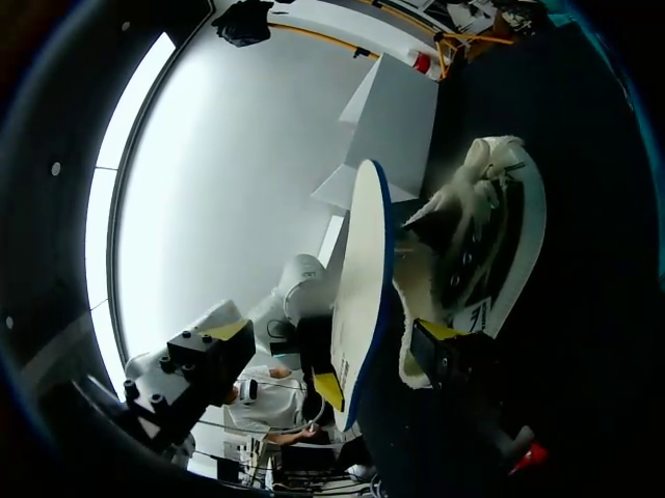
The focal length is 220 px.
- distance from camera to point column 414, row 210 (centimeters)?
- approximately 34.8 centimeters
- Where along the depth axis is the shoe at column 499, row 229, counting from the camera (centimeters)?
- approximately 12.9 centimeters
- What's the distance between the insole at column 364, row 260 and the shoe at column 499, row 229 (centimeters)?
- approximately 10.7 centimeters
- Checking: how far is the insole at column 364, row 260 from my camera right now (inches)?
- approximately 5.4 inches
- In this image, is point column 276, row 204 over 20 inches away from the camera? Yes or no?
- yes
